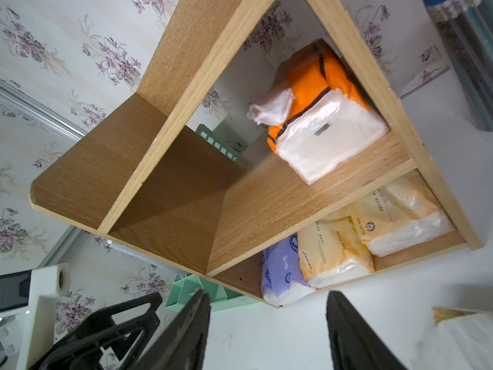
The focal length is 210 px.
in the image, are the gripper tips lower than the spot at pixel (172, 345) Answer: No.
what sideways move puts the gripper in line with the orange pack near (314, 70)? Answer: Estimate: 47 mm to the right.
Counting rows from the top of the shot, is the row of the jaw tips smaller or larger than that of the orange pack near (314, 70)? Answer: The row number is larger for the jaw tips.
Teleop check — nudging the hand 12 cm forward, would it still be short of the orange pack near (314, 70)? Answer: Yes.
